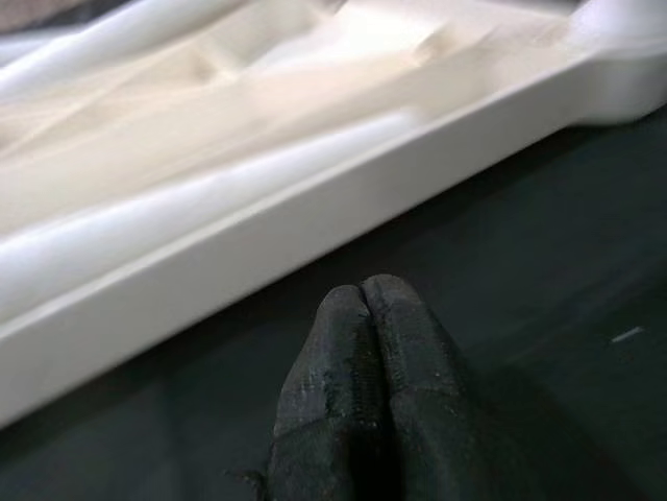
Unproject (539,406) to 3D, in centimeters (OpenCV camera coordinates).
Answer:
(5.8, 4.4, 12.3)

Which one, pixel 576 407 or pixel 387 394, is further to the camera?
pixel 576 407

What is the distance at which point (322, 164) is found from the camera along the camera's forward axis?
163 mm

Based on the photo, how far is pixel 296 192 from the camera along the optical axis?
14.2 cm

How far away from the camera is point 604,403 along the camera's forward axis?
119mm

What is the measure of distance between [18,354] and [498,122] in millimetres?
180

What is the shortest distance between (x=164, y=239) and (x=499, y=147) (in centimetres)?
13.6

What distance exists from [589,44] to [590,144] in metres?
0.042

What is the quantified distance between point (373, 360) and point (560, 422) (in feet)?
0.261

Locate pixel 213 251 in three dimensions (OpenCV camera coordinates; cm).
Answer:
(-4.0, -0.1, 13.7)

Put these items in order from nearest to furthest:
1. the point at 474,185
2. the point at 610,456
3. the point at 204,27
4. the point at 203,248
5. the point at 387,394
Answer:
1. the point at 387,394
2. the point at 610,456
3. the point at 203,248
4. the point at 474,185
5. the point at 204,27

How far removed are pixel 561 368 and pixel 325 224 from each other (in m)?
0.088

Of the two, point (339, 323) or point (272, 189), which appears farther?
point (272, 189)

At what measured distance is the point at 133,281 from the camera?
129mm

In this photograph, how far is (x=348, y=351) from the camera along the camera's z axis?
6.8 centimetres

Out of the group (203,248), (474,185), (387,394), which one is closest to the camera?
(387,394)

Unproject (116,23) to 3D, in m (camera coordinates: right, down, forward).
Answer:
(-0.160, -0.168, 0.307)

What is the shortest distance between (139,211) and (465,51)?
0.157 metres

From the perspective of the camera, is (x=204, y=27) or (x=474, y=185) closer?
(x=474, y=185)

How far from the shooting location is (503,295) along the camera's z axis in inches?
5.86

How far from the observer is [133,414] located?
14.9 cm

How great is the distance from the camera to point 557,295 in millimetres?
145

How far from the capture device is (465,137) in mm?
164
